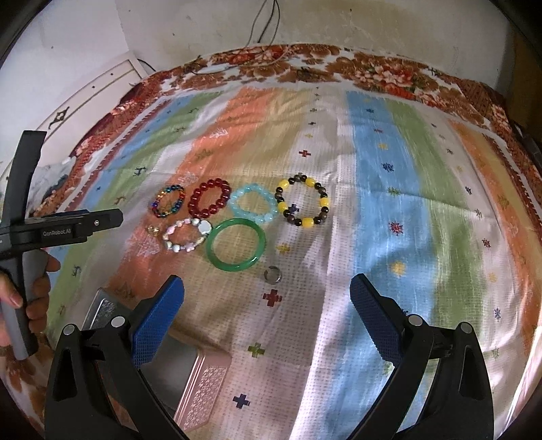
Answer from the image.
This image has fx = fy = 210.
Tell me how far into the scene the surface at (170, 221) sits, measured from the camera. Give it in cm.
From where the picture was taken, the surface at (170, 221) is about 28.6 cm away.

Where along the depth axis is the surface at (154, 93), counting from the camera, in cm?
From the viewpoint of this photo, the surface at (154, 93) is 70.4 cm away.

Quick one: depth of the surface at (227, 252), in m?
Relative to the camera, the surface at (227, 252) sits at a depth of 0.246 m.

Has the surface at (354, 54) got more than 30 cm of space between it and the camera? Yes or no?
yes

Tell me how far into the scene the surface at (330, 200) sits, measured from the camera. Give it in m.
The surface at (330, 200) lies at roughly 0.269 m from the camera.

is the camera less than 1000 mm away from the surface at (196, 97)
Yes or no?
yes

